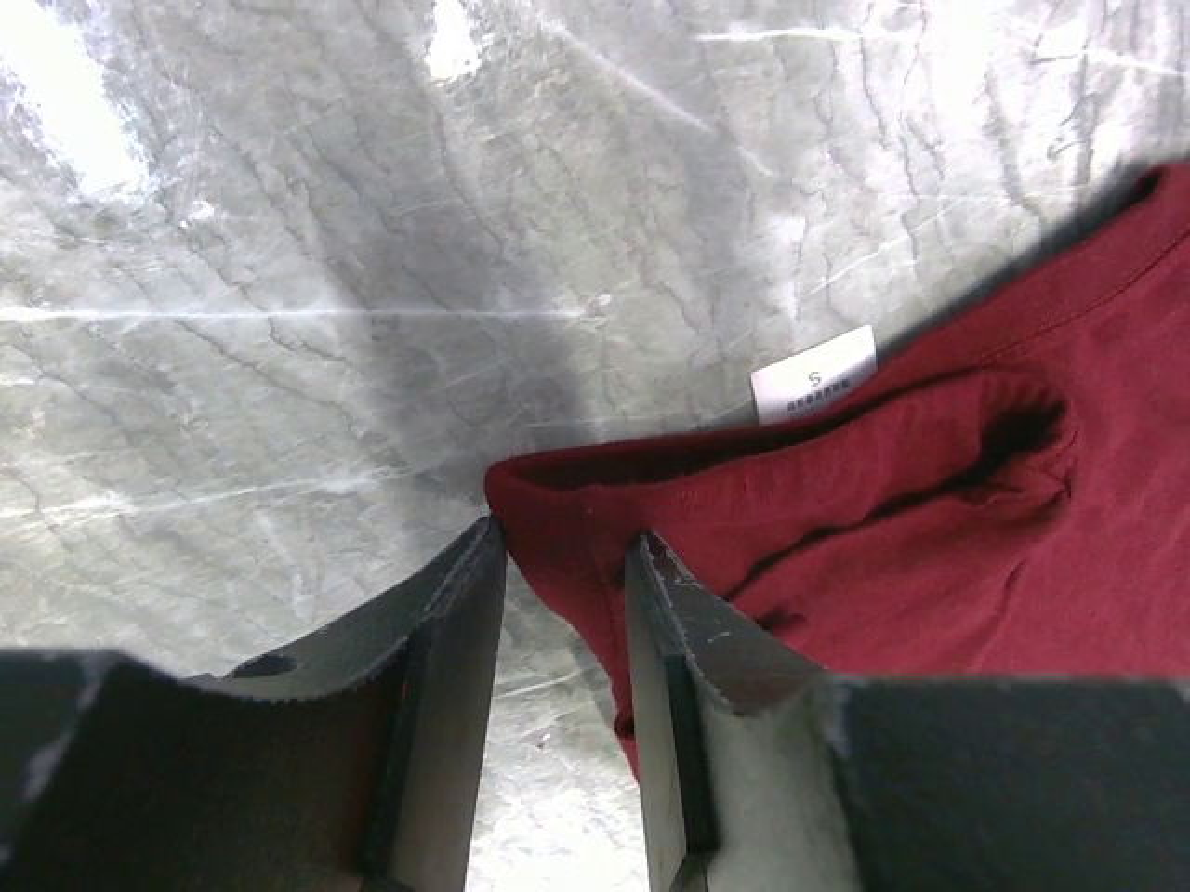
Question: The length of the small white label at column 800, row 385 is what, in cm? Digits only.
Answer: 3.1

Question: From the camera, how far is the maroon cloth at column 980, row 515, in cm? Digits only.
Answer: 18.8

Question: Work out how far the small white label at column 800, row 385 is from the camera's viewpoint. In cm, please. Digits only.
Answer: 16.6

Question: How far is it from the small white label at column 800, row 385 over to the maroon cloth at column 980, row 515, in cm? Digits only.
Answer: 6.6

